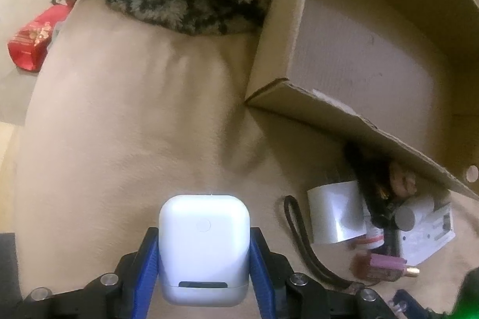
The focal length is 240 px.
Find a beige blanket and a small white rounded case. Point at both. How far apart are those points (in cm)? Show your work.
Beige blanket: pixel (139, 116), depth ≈ 17.3 cm
Small white rounded case: pixel (202, 231), depth ≈ 9.5 cm
Gap across the image ≈ 8.0 cm
Depth gap = 17.3 - 9.5 = 7.8 cm
Distance = sqrt(gap across the image^2 + depth gap^2) = sqrt(8.0^2 + 7.8^2) = 11.2 cm
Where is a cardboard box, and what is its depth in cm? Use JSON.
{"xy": [377, 49], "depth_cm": 17.2}
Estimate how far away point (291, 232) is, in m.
0.162
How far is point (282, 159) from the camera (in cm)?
17.2
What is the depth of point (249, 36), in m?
0.192
